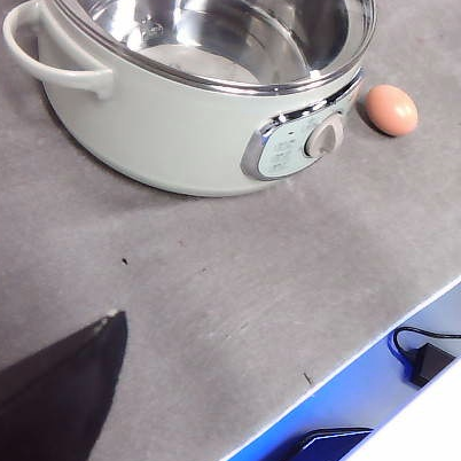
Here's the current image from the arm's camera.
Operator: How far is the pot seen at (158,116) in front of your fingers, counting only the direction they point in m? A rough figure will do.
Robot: 0.22 m
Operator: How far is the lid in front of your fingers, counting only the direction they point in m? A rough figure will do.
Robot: 0.40 m
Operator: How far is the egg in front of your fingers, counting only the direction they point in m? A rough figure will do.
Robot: 0.42 m
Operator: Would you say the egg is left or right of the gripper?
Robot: right
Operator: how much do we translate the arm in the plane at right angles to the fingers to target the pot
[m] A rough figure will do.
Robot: left: 0.09 m and up: 0.02 m
